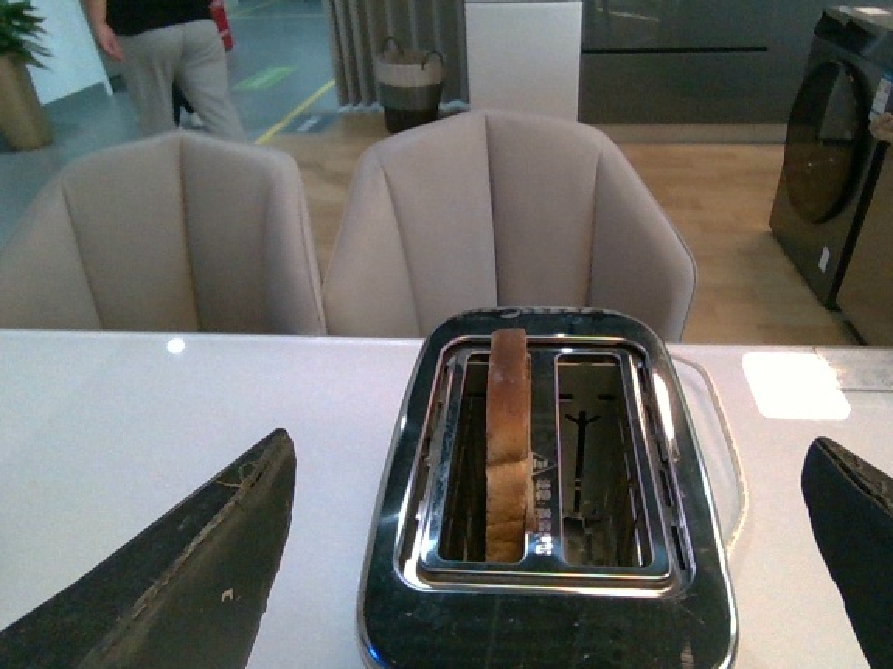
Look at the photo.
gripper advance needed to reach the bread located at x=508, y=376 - 0.169 m
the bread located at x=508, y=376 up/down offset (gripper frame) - Down 0.105 m
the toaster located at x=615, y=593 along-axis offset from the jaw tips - 0.076 m
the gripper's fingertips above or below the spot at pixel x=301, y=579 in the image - Above
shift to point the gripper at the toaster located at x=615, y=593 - Right 0.037 m, then down 0.140 m
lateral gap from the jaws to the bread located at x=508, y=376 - Left 0.003 m
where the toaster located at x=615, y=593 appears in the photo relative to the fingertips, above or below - Below
